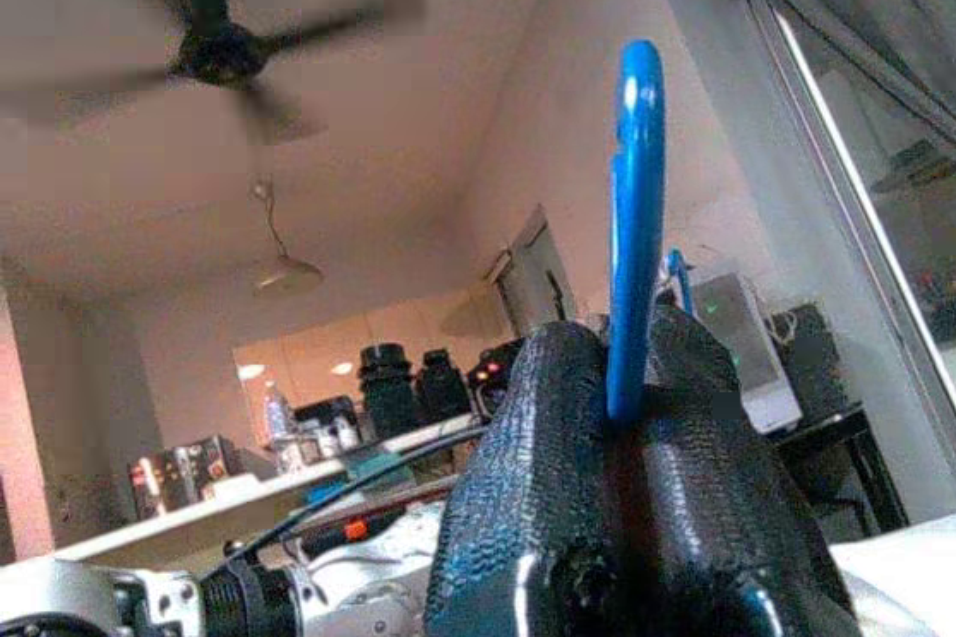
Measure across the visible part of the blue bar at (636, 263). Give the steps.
Real size ~ 3.7 cm
Opposite edges: (634, 417), (640, 40)
Size in the image = sqrt((640 - 634)**2 + (417 - 40)**2) = 377 px
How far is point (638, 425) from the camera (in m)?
0.069
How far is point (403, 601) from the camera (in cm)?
28.2
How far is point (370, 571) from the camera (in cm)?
28.9
